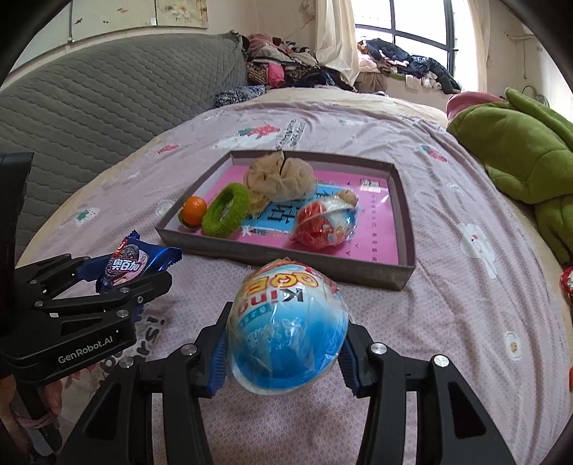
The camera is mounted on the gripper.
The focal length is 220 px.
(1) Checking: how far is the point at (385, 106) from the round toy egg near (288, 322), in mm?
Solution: 1172 mm
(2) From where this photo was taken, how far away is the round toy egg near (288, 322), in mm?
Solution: 68 mm
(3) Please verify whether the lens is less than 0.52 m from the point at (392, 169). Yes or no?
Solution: yes
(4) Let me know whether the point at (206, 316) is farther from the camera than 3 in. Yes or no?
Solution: yes
